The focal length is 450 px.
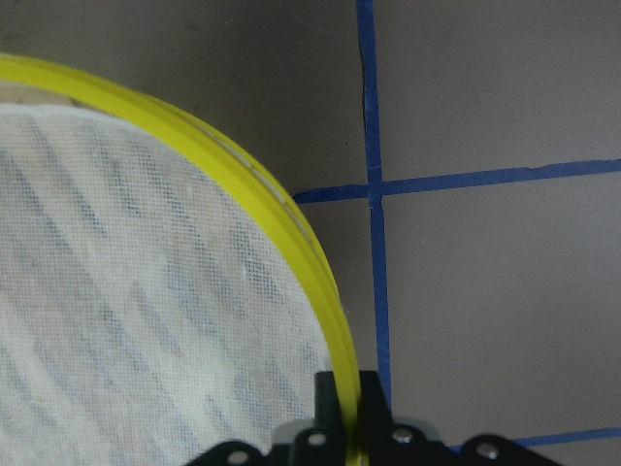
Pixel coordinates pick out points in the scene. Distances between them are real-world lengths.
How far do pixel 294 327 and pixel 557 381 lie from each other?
307mm

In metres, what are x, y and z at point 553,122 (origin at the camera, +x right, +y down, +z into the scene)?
(0.160, -0.073, 0.303)

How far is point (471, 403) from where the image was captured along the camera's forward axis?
0.376 metres

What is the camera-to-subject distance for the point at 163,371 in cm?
17.9

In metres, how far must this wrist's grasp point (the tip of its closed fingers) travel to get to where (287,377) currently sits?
0.026

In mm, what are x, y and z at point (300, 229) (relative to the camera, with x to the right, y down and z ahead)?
(-5, 0, 135)

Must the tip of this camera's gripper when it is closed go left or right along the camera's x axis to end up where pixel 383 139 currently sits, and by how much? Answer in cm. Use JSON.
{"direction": "right", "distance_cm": 3.5}

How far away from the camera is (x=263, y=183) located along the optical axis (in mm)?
130

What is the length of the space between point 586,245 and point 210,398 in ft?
0.962

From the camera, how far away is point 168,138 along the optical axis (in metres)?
0.120

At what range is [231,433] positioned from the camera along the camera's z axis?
0.590 feet

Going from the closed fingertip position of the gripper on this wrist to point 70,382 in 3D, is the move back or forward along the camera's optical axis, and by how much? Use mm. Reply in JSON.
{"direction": "forward", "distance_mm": 21}

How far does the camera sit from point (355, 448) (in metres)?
0.135

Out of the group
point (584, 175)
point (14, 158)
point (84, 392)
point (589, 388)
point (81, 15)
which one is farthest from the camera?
point (589, 388)

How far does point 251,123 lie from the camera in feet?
0.981

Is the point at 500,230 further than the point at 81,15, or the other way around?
the point at 500,230

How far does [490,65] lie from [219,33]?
0.175m

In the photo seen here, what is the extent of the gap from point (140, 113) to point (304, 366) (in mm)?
105

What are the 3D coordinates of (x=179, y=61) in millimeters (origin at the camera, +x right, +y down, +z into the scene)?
(-87, -107, 286)

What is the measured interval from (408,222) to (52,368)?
233mm

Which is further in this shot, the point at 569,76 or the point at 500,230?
the point at 500,230

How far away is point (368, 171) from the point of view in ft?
1.021

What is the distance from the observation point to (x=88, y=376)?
18.0 centimetres

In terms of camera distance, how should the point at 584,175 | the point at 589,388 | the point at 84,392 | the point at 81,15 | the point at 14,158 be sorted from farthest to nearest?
1. the point at 589,388
2. the point at 584,175
3. the point at 81,15
4. the point at 84,392
5. the point at 14,158

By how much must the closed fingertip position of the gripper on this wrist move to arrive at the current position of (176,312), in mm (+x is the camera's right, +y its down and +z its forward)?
(-65, -28, 14)

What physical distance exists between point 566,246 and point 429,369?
142 millimetres
